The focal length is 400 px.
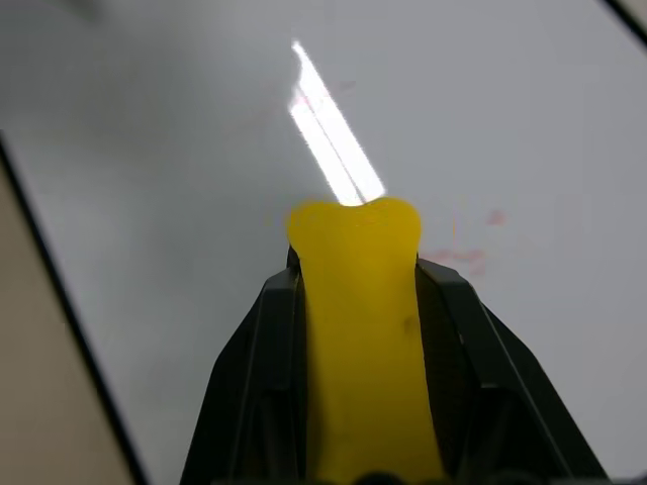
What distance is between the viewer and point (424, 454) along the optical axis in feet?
0.247

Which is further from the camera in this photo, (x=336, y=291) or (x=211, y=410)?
(x=336, y=291)

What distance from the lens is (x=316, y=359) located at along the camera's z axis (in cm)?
8.3

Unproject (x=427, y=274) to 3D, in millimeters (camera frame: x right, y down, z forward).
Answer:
(23, 7, 85)

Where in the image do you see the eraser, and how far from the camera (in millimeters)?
(359, 334), 86 millimeters

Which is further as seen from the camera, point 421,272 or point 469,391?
point 421,272

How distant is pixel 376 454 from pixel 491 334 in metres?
0.032

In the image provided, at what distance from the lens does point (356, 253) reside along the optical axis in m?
0.093

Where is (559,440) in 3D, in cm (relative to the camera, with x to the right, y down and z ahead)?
(3.4, 2.8, 5.6)

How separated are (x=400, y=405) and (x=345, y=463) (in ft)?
0.050

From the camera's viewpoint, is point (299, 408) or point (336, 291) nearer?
point (299, 408)

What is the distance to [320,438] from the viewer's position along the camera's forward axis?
7.6 centimetres

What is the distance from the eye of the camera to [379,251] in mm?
93

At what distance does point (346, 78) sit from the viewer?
0.153 meters

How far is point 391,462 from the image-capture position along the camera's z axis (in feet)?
0.247

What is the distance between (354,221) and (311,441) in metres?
0.048

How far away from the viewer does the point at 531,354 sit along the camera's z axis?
66mm

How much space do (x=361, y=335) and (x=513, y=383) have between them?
33 millimetres

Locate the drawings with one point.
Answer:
(457, 258)
